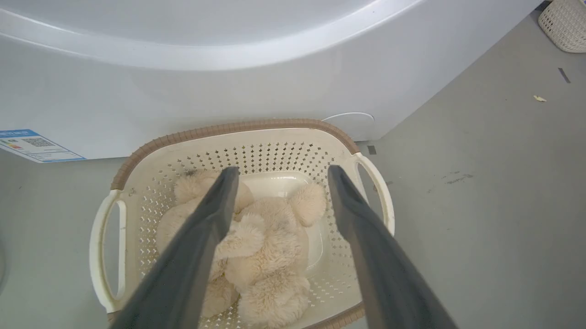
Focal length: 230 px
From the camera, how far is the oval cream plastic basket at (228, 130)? approx. 11.3 in
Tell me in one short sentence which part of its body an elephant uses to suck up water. An elephant sucks up water with its trunk.
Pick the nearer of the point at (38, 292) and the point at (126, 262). the point at (126, 262)
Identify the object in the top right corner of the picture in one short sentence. It is part of a pale basket with small holes in it.
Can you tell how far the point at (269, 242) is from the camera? approx. 10.8 in
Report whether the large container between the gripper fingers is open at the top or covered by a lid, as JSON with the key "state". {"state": "open"}
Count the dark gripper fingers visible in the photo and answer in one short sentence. There are two dark gripper fingers.
